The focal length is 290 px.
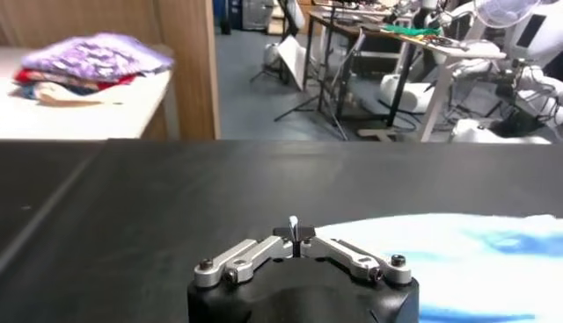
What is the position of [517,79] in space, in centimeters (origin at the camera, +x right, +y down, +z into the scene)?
(113.3, -40.0, 137.4)

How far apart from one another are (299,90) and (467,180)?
278.5 centimetres

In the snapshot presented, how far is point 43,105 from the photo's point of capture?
1.899 ft

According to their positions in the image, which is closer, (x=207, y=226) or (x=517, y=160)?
(x=207, y=226)

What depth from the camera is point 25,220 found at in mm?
329

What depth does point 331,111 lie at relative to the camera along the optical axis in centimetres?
255.3

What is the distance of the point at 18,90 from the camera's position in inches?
24.76

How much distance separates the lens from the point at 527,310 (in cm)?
27.2

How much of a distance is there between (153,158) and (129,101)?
9.91 inches

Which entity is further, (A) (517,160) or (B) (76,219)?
(A) (517,160)

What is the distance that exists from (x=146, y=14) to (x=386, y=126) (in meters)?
2.04

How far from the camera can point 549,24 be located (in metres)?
1.52

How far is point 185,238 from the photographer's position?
32.6cm

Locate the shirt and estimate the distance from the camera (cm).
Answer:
(466, 254), 32.3 cm

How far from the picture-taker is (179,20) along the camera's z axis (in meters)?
0.93

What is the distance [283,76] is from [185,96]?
2578 mm

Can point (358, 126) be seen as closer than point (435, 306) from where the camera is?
No

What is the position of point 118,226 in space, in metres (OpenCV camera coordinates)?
(-0.190, 0.074, 0.333)
